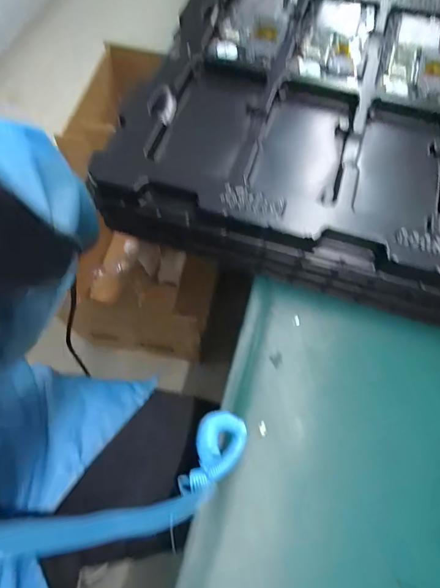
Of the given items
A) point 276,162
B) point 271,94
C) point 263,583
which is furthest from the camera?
point 276,162

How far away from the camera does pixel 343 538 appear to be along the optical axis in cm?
25.5

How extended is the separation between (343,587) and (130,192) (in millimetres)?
304

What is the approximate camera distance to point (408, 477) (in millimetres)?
263

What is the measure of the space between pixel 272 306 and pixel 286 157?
0.477 feet

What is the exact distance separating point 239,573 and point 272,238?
229 mm

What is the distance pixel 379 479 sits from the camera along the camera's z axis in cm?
26.5

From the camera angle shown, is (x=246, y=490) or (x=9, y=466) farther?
(x=9, y=466)

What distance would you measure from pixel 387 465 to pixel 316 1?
415 mm

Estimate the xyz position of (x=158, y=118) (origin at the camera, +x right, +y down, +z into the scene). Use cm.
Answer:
(-5.1, -14.5, 29.2)

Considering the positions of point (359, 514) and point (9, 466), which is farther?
point (9, 466)

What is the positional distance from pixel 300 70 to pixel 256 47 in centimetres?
4.6

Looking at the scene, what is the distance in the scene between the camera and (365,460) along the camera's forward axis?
0.27 m

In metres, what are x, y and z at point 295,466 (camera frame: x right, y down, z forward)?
(0.056, 0.125, 0.270)

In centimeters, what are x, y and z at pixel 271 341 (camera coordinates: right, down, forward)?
(4.1, 3.7, 29.2)

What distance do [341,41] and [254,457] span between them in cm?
37.1

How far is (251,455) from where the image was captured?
0.27m

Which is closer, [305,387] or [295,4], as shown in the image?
[305,387]

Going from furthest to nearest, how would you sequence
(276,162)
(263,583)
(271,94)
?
(276,162), (271,94), (263,583)

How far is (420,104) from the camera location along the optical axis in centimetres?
30.0

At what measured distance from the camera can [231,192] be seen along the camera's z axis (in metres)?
0.27

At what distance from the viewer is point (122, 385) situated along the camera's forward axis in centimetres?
46.3

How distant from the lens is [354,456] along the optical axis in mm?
270
